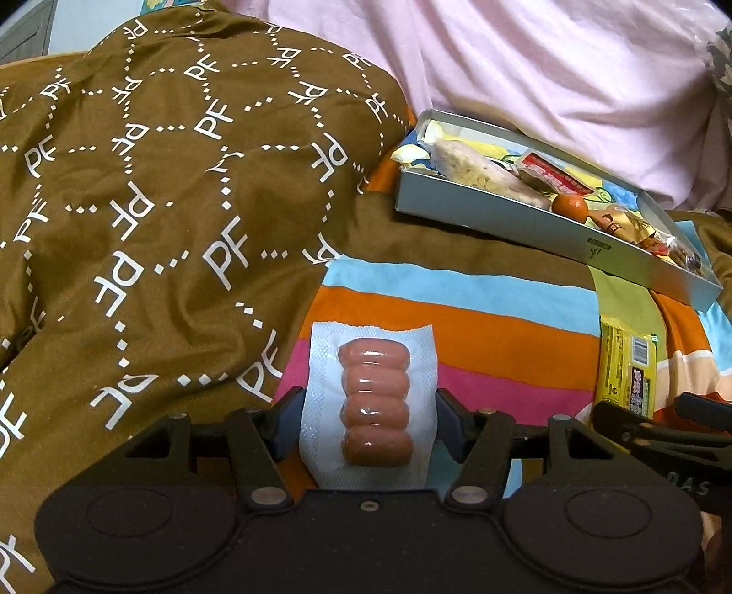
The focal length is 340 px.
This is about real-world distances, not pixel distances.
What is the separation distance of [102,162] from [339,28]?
0.376 metres

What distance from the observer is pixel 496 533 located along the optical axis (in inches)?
1.92

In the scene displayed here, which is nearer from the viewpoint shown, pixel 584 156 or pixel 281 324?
pixel 281 324

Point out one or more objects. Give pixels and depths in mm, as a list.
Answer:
- small orange (570,207): 255 mm
- yellow snack packet (629,365): 185 mm
- brown patterned quilt (151,205): 182 mm
- grey snack box (512,219): 237 mm
- striped bedspread (481,315): 206 mm

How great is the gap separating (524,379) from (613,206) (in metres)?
0.350

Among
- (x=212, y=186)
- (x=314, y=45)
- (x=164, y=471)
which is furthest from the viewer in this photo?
(x=314, y=45)

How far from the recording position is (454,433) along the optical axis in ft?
0.364

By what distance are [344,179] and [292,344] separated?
0.413 feet

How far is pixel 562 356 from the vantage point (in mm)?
196

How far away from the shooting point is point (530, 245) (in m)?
0.250

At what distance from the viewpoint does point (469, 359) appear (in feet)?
0.609

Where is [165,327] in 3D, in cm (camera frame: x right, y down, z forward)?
(-9.7, 0.6, 14.2)

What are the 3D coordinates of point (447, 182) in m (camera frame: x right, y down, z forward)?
(0.056, -0.096, 0.230)

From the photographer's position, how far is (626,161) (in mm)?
361

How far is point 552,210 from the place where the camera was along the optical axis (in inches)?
10.68

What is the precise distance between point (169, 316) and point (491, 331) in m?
0.179

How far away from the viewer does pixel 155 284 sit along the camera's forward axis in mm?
148

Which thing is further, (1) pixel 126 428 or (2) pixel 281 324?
(2) pixel 281 324
